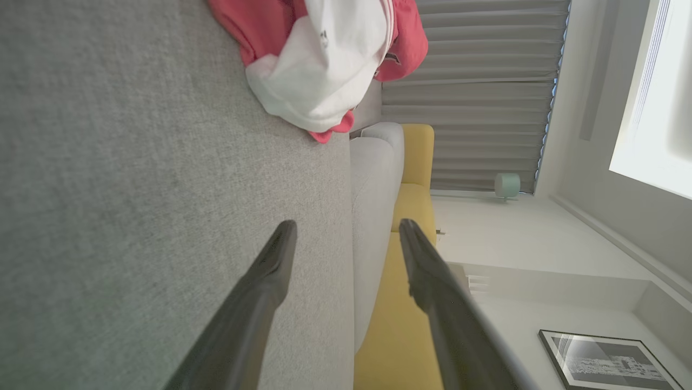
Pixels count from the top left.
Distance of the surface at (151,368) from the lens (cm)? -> 10.2 cm
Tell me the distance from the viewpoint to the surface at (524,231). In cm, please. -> 252.0 cm
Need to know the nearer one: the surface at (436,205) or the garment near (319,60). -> The garment near (319,60)
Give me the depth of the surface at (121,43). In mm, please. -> 82 mm
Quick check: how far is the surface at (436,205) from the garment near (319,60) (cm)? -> 323.4 cm
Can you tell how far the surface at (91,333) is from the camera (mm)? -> 82 mm
